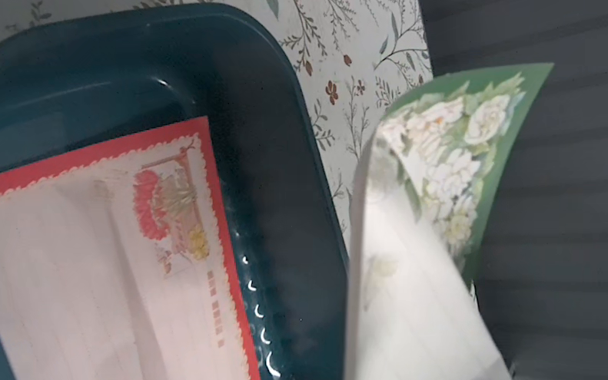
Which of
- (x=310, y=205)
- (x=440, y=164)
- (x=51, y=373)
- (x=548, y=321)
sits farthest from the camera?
(x=548, y=321)

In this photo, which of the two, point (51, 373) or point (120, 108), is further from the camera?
point (120, 108)

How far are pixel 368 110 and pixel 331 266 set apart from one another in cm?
20.0

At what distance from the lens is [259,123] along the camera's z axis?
0.893ft

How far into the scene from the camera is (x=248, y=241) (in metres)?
0.301

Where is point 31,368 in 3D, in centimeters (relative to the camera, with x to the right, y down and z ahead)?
(-10.1, 6.1, 20.8)

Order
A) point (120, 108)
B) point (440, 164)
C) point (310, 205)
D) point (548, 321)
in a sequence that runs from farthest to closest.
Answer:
point (548, 321)
point (310, 205)
point (120, 108)
point (440, 164)

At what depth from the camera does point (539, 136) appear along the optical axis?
23.32 inches

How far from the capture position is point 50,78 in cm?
21.7

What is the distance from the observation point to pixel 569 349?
64.0 cm

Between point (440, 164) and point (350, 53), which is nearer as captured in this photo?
point (440, 164)

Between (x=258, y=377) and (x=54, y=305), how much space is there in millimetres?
128

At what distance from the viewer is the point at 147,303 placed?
0.840 feet

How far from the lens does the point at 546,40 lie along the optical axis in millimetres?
560

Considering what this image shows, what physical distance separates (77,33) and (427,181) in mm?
120

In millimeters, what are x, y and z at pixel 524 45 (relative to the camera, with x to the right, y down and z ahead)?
(259, -159, 575)

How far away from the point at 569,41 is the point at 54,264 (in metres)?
0.548

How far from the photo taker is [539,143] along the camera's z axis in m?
0.595

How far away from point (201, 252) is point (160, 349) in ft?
0.155

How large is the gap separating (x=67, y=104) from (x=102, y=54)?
3.5 cm

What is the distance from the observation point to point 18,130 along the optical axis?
0.214 metres

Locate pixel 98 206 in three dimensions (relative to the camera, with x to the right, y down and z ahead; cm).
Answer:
(-9.0, 0.6, 23.7)
